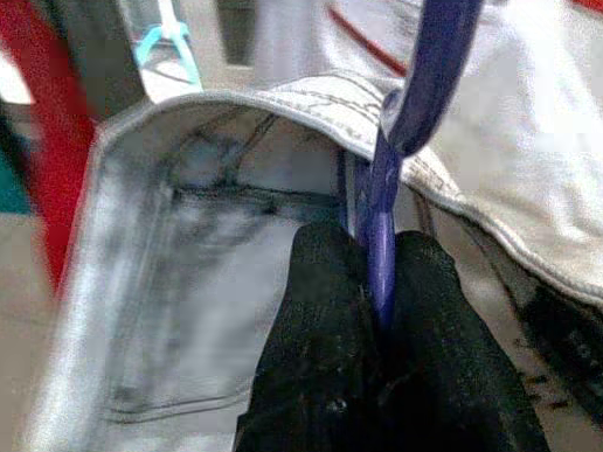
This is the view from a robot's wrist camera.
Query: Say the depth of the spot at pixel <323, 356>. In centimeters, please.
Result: 6.1 centimeters.
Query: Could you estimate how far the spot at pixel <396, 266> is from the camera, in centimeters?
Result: 7.7 centimeters.
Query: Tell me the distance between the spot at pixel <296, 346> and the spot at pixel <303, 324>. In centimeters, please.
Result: 0.4 centimeters.
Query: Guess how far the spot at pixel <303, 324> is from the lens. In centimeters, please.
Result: 6.6 centimeters.
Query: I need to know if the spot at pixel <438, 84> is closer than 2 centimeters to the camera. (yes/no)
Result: No.
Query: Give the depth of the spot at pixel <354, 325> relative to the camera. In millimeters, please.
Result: 65 millimeters.
